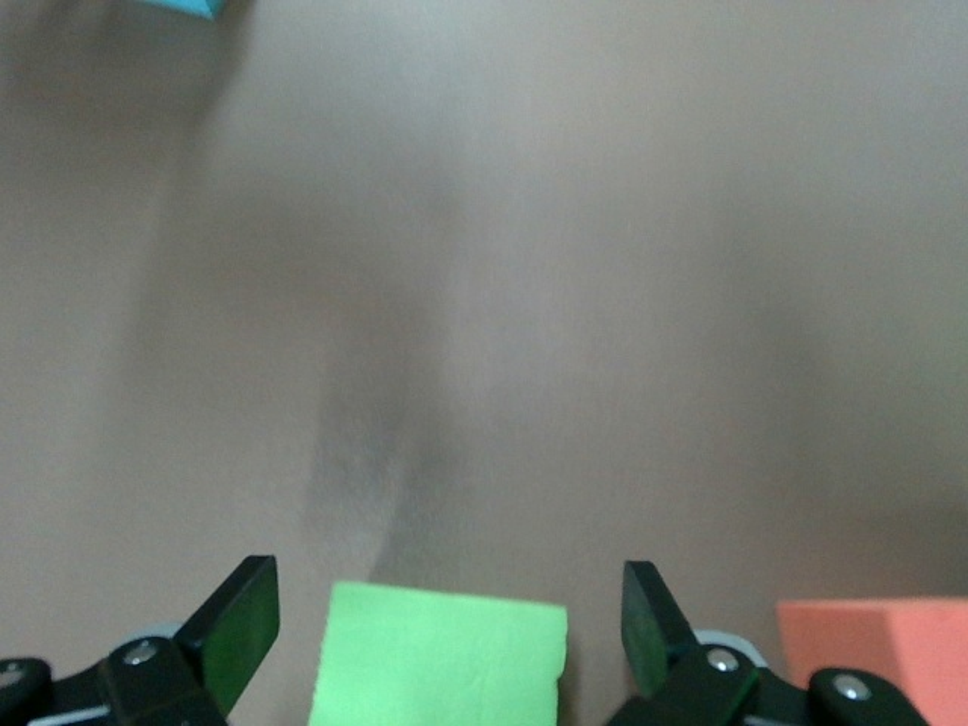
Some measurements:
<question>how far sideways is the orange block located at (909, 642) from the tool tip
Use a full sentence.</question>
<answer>Compared with the fingertips, the orange block located at (909, 642) sits off to the side by 4.6in to the right.</answer>
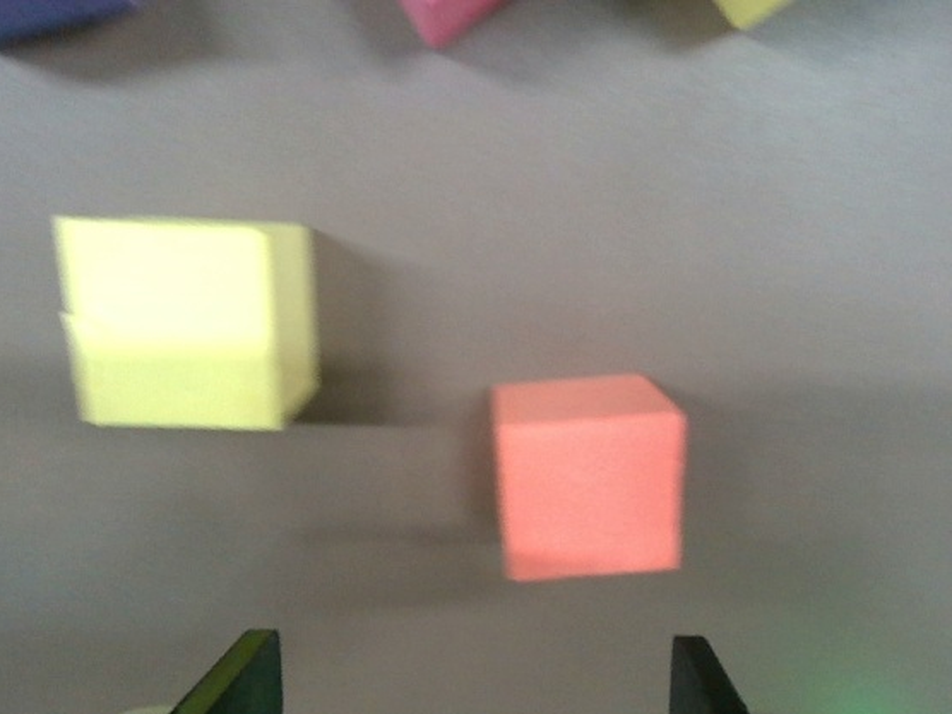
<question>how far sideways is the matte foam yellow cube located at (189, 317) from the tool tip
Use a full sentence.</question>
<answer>Compared with the fingertips, the matte foam yellow cube located at (189, 317) sits off to the side by 3.5in to the left.</answer>
